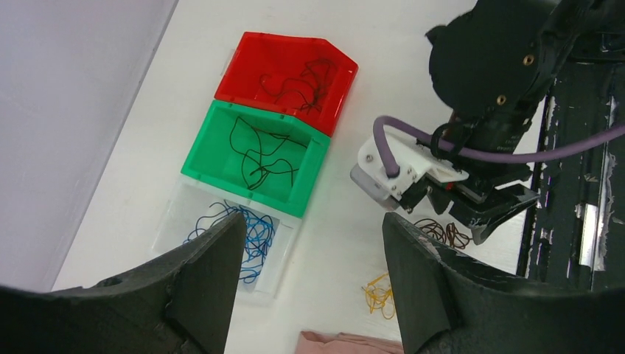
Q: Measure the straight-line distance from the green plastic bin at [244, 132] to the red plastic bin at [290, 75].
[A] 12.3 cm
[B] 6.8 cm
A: [A]
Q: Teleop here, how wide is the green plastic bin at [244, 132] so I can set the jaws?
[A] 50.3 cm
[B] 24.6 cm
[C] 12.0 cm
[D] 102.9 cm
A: [C]
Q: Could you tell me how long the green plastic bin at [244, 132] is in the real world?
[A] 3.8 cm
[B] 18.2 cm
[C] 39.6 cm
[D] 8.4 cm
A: [B]
